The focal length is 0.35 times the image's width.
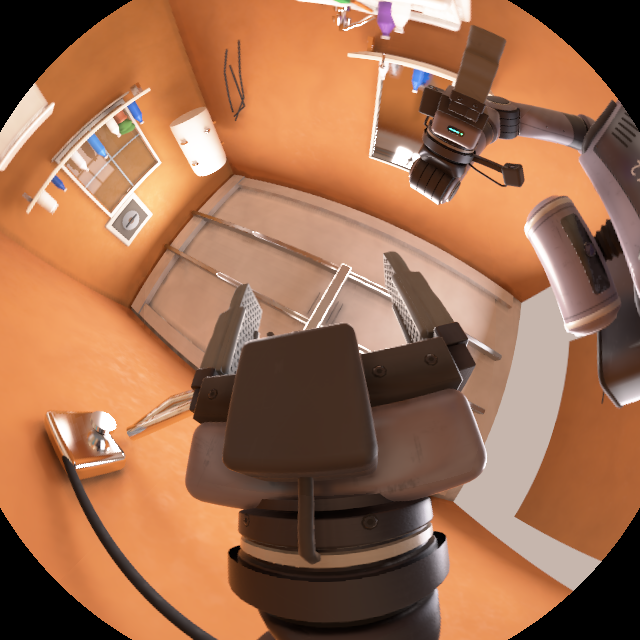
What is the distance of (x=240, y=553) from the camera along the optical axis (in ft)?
0.118

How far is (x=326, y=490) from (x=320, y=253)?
190.5cm

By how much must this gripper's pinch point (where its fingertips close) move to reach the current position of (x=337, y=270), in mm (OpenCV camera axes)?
(133, -347, 1498)

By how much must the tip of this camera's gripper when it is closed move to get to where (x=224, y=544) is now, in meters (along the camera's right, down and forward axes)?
(-0.218, 0.542, 0.136)

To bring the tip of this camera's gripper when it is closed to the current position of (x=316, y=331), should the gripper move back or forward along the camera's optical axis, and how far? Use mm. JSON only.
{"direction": "back", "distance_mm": 100}

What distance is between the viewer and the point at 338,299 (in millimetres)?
1724

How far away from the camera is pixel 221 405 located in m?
0.071

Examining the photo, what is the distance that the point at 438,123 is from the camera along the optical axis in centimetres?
13.8

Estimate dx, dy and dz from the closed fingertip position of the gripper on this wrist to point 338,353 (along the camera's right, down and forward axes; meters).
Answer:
(0.006, 0.034, -0.107)

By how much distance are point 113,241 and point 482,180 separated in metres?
2.932

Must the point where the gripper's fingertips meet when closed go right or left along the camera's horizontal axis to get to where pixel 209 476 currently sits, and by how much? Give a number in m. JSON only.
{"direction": "left", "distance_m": 0.032}

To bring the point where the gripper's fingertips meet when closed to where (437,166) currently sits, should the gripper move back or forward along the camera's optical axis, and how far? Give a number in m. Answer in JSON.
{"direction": "forward", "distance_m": 0.053}

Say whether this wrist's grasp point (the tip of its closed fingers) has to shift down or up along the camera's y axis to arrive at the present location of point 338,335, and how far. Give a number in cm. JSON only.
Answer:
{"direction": "down", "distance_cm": 3.0}

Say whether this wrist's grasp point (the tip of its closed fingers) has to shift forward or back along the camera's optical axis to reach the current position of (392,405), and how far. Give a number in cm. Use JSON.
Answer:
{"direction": "back", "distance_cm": 9.7}

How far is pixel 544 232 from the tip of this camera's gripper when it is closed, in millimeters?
400

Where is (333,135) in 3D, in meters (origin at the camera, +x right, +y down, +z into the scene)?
(0.102, -1.397, 1.289)

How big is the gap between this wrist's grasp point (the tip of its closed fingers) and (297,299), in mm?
1597

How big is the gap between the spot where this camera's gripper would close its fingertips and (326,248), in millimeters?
1806

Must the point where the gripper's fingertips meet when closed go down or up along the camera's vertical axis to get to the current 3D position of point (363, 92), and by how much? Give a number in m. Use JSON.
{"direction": "up", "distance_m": 1.391}

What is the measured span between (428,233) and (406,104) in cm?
116.1
